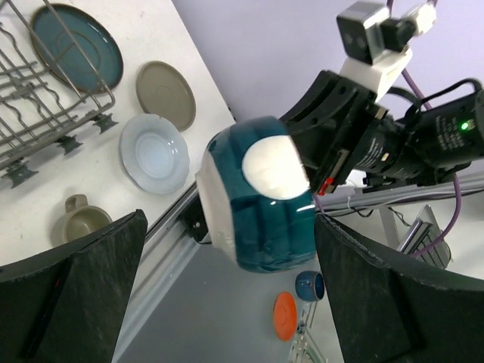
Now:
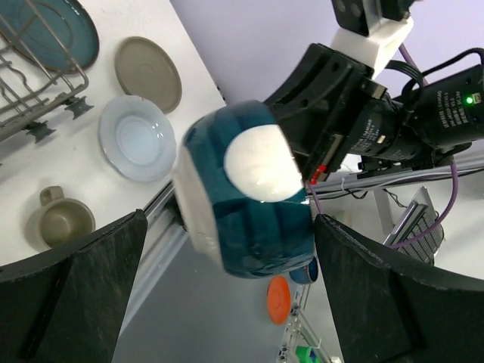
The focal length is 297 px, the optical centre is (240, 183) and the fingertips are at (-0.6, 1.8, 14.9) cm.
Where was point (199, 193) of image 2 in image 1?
[219, 193]
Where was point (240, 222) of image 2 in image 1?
[253, 216]
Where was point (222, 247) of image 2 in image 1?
[238, 242]
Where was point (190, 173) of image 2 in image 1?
[212, 175]
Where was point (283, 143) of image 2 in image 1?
[293, 150]
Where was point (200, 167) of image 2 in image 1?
[221, 169]
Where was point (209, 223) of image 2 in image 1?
[227, 220]
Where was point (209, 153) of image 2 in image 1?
[229, 157]
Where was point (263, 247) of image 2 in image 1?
[273, 243]
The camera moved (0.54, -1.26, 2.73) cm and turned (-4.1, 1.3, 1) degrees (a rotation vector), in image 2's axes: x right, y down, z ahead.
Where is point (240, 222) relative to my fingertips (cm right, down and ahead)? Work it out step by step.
Same point in image 1: (253, 216)
Lens distortion: small
Without the rotation = (253, 216) rotated by (4.1, -1.3, -1) degrees = (247, 194)
Parallax in y = 194 − 222 = -28 px
Pixels from centre = 194 − 183 = 11 px
Depth = (focal length × move down − pixels from centre × move ahead) ÷ parallax = (297 × (-1.26) − 11 × 2.73) ÷ (-28) = (-374.22 − 30.03) ÷ (-28) = -404.25 ÷ (-28) = 14.4 cm
Right of the camera = (x − centre x) × depth ÷ focal length = (240 − 240) × 14.4 ÷ 297 = 0.0 cm
Down from the camera = (y − centre y) × depth ÷ focal length = (222 − 183) × 14.4 ÷ 297 = 1.9 cm
Offset = (right, down, depth) − fingertips = (0.0, 1.9, 14.4) − (-0.6, 1.8, 14.9) = (0.6, 0.1, -0.5) cm
Between the fingers? yes
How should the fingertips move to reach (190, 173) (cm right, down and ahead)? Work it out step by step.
Same point in image 1: (212, 175)
Lens distortion: small
Without the rotation = (212, 175) rotated by (4.1, -1.3, -1) degrees = (205, 154)
Parallax in y = 154 − 173 = -19 px
Pixels from centre = 154 − 183 = -29 px
Depth = (focal length × move down − pixels from centre × move ahead) ÷ parallax = (297 × (-1.26) − (-29) × 2.73) ÷ (-19) = (-374.22 − (-79.17)) ÷ (-19) = -295.05 ÷ (-19) = 15.5 cm
Right of the camera = (x − centre x) × depth ÷ focal length = (190 − 240) × 15.5 ÷ 297 = -2.6 cm
Down from the camera = (y − centre y) × depth ÷ focal length = (173 − 183) × 15.5 ÷ 297 = -0.5 cm
Offset = (right, down, depth) − fingertips = (-2.6, -0.5, 15.5) − (-0.6, 1.8, 14.9) = (-2.0, -2.3, 0.6) cm
Between the fingers? no
